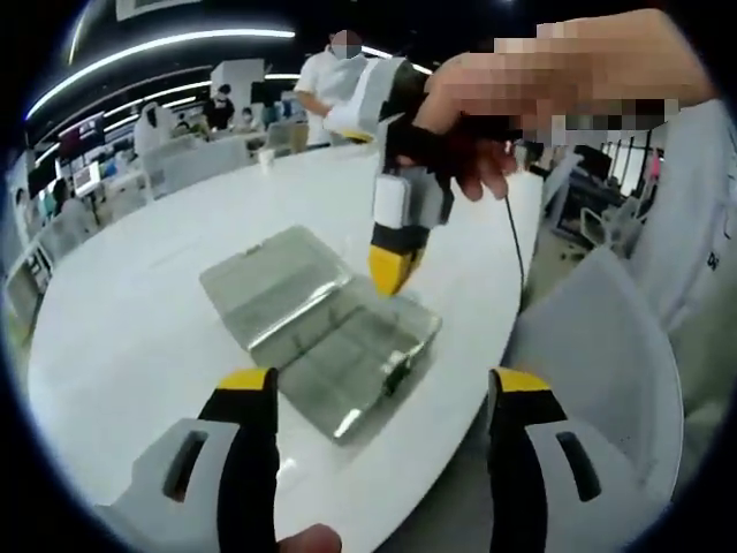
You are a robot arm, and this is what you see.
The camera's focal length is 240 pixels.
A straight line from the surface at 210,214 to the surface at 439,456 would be 28.0 inches long.
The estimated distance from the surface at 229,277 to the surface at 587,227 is 111.3 inches.
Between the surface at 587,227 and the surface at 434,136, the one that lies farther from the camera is the surface at 587,227.
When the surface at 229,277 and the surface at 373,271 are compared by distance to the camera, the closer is the surface at 373,271.
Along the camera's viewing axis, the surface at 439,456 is 6.6 inches out.
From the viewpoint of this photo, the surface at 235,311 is 9.0 inches away.
